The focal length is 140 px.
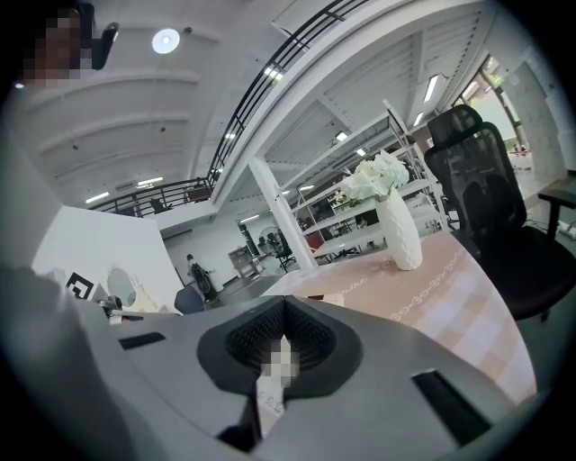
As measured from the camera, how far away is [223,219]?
195.20 inches

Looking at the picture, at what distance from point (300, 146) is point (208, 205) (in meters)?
3.122

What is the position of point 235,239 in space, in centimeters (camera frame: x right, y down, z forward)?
(-195.9, 45.0, 504.7)

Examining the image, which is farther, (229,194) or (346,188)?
(229,194)

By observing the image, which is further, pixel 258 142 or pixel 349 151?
pixel 258 142

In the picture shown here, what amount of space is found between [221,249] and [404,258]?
5.109 meters

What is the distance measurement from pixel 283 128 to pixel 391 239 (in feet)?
7.284

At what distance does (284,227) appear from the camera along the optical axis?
90.64 inches

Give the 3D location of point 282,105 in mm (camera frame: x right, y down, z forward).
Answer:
(-54, -1726, 1522)

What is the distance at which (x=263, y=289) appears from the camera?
2789mm

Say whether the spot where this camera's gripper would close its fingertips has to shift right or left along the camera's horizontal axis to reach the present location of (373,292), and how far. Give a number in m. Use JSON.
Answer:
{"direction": "right", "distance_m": 0.204}

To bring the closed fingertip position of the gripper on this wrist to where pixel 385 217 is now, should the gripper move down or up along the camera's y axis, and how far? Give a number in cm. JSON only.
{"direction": "up", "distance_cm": 7.6}

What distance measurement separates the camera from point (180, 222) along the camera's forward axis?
314.8 cm

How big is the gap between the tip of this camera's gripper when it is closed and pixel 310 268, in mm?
531

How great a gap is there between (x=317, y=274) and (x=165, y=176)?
8338 mm

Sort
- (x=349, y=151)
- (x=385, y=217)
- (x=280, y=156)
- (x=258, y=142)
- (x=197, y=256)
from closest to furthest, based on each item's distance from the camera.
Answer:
(x=385, y=217), (x=349, y=151), (x=258, y=142), (x=280, y=156), (x=197, y=256)

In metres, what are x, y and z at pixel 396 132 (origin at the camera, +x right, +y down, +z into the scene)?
(1.440, -1.247, 1.250)

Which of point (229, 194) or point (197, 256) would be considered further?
point (197, 256)

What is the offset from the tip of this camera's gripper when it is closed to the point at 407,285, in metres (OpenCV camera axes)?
(0.254, 0.064, 0.102)

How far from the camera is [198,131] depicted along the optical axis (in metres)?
3.536

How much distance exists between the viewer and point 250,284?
3.644m

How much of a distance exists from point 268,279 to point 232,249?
88.35 inches

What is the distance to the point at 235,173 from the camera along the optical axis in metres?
2.710

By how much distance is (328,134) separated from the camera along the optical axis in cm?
286.5

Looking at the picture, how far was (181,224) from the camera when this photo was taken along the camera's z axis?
3281 millimetres

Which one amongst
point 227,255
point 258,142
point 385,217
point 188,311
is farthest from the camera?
point 227,255

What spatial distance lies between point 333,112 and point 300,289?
2.745 meters
